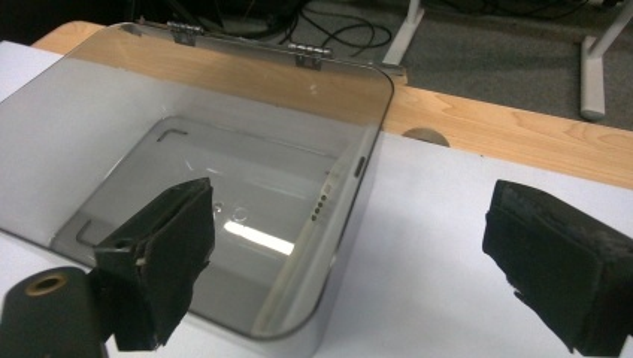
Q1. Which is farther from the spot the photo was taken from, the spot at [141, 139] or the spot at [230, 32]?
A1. The spot at [230, 32]

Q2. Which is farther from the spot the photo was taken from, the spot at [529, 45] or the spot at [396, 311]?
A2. The spot at [529, 45]

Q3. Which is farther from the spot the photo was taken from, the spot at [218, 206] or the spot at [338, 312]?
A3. The spot at [218, 206]

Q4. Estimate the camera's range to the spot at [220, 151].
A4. About 298 millimetres

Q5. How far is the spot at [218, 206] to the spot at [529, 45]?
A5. About 1583 millimetres

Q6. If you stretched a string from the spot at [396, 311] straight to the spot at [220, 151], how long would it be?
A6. About 200 millimetres

